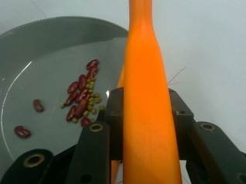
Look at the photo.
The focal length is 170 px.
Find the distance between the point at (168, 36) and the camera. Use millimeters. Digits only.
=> 198
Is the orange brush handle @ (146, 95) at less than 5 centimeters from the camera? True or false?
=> False.
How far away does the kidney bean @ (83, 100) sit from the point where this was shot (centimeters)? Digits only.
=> 15.8
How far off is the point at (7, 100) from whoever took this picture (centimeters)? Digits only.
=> 17.2
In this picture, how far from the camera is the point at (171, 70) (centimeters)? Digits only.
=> 17.1
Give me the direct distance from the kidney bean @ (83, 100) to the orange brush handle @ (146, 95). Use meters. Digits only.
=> 0.091
